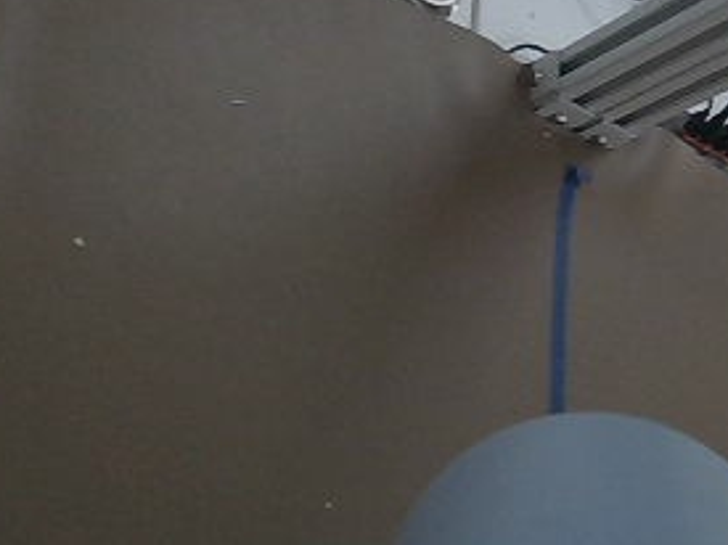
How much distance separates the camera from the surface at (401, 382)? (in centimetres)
It's 58.5 centimetres away.

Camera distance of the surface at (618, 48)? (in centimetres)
I'd say 60.7 centimetres.

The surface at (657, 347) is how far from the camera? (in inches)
About 28.0 inches.

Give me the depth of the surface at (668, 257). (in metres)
I'd say 0.739 metres.

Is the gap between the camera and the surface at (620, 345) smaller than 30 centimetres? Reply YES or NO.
NO

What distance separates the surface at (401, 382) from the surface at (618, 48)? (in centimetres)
Roughly 19.9 centimetres.

